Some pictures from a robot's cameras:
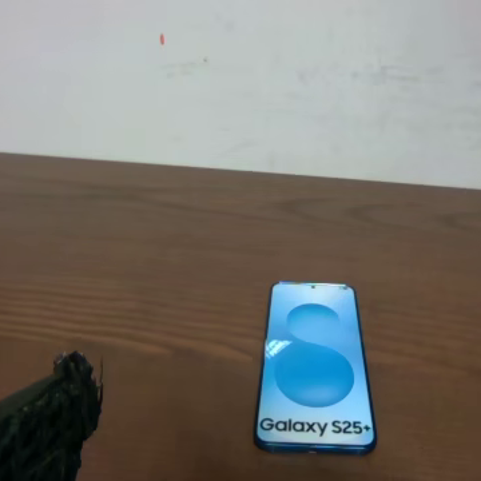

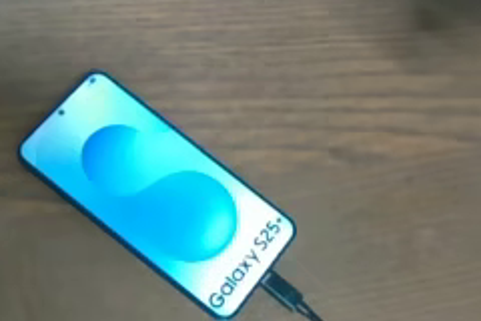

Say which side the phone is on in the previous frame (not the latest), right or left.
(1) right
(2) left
1
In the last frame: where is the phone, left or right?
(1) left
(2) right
1
